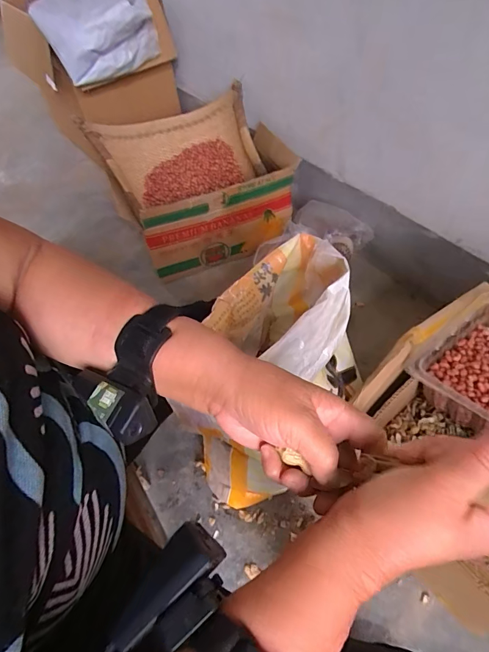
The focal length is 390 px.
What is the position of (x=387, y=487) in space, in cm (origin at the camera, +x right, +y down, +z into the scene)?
(8.2, 9.3, 22.1)

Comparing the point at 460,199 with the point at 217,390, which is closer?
the point at 217,390

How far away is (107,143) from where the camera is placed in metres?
1.223

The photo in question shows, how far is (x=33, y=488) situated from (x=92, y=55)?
1463mm

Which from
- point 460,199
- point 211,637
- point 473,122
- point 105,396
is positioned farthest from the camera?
point 460,199

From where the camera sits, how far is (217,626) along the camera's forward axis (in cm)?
20.8

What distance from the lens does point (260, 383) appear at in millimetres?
261

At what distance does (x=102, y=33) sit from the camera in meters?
1.237

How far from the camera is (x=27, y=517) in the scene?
0.755ft

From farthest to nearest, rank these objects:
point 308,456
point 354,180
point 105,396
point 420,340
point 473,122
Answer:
point 354,180
point 473,122
point 420,340
point 105,396
point 308,456

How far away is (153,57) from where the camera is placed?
1401 mm

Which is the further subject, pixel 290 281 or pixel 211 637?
pixel 290 281

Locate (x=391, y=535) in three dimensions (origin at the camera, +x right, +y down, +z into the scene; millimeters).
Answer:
(79, 113, 207)

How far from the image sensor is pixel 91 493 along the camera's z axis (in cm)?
32.0

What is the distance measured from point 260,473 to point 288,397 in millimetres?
447

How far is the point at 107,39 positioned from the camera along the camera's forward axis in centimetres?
124.9

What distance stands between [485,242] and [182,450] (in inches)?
30.72

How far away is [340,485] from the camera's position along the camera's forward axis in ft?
0.885

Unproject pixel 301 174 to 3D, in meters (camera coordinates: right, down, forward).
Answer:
(0.182, -0.487, 1.237)

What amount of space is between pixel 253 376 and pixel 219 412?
0.042 meters

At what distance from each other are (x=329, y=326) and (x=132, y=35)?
4.496 feet

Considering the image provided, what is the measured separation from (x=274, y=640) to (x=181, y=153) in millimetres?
1285
